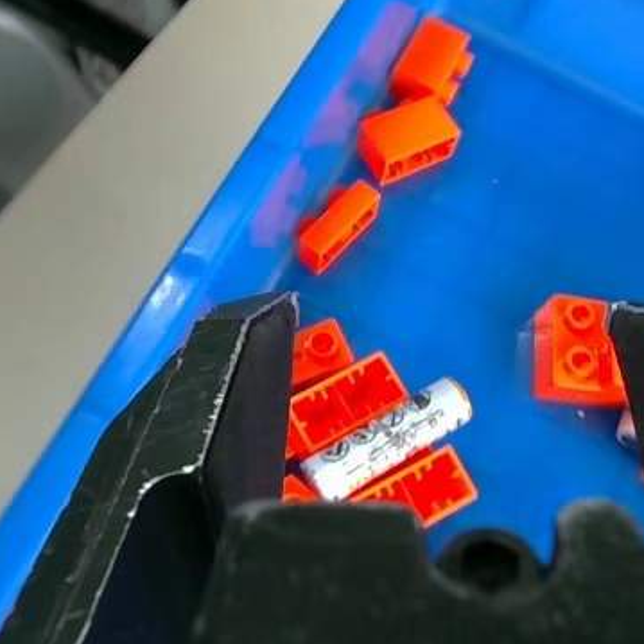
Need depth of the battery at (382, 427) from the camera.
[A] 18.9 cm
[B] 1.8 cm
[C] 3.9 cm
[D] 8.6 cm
[A] 18.9 cm
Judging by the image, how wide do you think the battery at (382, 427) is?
1.3 cm.
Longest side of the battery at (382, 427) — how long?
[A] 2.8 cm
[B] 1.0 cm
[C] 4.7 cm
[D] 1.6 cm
[C] 4.7 cm
